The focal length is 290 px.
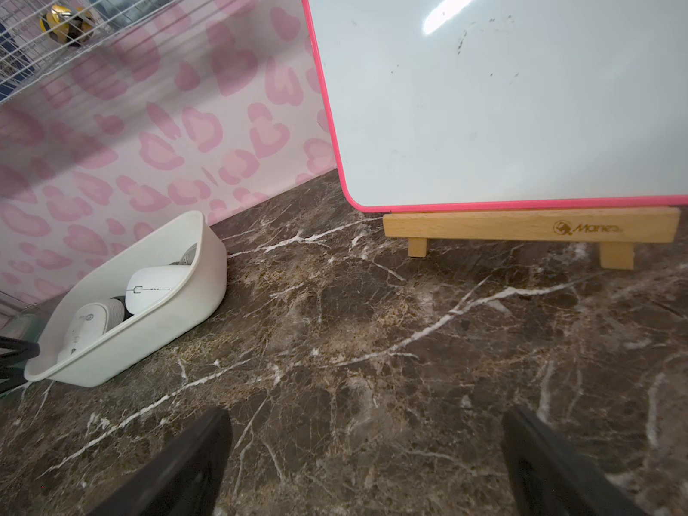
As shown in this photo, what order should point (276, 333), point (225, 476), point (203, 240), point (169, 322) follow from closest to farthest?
point (225, 476) → point (276, 333) → point (169, 322) → point (203, 240)

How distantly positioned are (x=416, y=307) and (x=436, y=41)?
19.4 cm

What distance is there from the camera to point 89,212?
0.56 meters

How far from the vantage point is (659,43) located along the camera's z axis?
14.5 cm

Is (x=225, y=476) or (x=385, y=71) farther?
(x=225, y=476)

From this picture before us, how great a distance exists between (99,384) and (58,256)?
14.99 inches

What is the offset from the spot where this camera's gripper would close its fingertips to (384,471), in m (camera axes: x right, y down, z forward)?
(0.022, 0.087, 0.104)

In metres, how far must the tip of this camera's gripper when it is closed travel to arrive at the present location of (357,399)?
0.15

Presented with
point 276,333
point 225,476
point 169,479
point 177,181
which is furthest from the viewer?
point 177,181

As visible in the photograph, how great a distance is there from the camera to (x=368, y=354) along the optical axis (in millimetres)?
255

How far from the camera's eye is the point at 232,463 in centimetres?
25.2

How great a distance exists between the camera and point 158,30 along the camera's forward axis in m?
0.39

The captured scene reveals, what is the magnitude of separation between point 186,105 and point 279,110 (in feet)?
0.44

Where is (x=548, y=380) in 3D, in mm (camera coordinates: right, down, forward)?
(138, 77, 186)

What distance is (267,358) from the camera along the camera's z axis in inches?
11.90

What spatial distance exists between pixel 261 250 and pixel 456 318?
0.943 feet

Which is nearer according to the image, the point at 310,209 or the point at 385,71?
the point at 385,71

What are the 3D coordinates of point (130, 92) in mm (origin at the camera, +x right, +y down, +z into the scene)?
(-304, -221, 433)

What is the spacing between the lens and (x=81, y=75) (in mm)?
418

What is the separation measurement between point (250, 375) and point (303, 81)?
1.227 ft

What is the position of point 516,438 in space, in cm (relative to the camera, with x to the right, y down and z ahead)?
(5.2, 5.0, 8.3)

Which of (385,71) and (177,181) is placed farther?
(177,181)

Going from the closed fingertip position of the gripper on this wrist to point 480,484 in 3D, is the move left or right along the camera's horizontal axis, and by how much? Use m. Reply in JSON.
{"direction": "right", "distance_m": 0.077}

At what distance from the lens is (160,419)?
12.50 inches

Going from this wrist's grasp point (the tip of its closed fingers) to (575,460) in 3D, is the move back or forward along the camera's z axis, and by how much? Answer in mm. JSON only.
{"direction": "back", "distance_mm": 29}

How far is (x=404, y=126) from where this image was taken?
0.23 metres

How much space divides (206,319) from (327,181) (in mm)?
252
